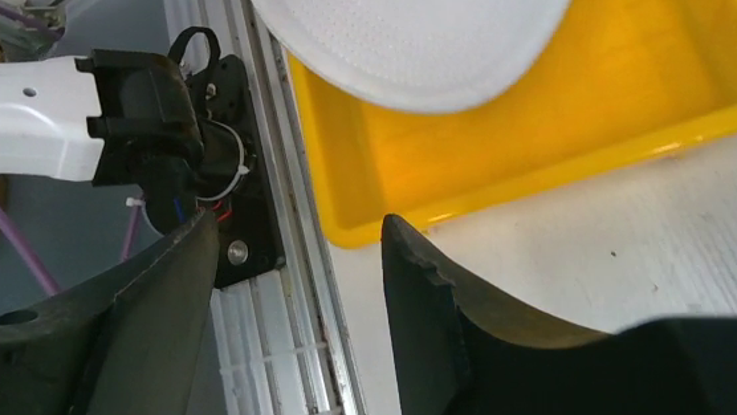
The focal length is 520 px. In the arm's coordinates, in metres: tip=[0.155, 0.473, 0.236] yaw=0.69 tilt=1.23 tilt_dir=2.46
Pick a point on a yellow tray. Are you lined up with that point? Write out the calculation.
Yellow tray: at (635, 80)
Where the gripper would land if lowered vertically: (478, 279)
Error right in the picture: about 0.104 m
Error up in the picture: about 0.113 m
Picture right, in the arm's axes = (cos(yaw), sin(yaw)) = (cos(0.69), sin(0.69)) = (0.771, 0.637)
Picture up, in the arm's axes = (-sin(yaw), cos(yaw)) = (-0.637, 0.771)
Move = error right * picture right + error up * picture up = 0.104 * (0.771, 0.637) + 0.113 * (-0.637, 0.771) = (0.008, 0.153) m
New position = tip + move = (0.155, 0.473) + (0.008, 0.153) = (0.163, 0.626) m
Length of the move = sqrt(0.008^2 + 0.153^2) = 0.153 m
Lined up (within 0.02 m)? 0.153 >= 0.02, so no
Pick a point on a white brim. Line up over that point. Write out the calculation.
White brim: at (408, 40)
Where the gripper would land if lowered vertically: (478, 279)
Error right in the picture: about 0.000 m
Error up in the picture: about 0.113 m
Picture right, in the arm's axes = (cos(yaw), sin(yaw)) = (cos(0.69), sin(0.69)) = (0.771, 0.637)
Picture up, in the arm's axes = (-sin(yaw), cos(yaw)) = (-0.637, 0.771)
Move = error right * picture right + error up * picture up = 0.000 * (0.771, 0.637) + 0.113 * (-0.637, 0.771) = (-0.072, 0.087) m
New position = tip + move = (0.155, 0.473) + (-0.072, 0.087) = (0.083, 0.560) m
Length of the move = sqrt((-0.072)^2 + 0.087^2) = 0.113 m
Lined up before the move (within 0.02 m)? 0.113 >= 0.02, so no
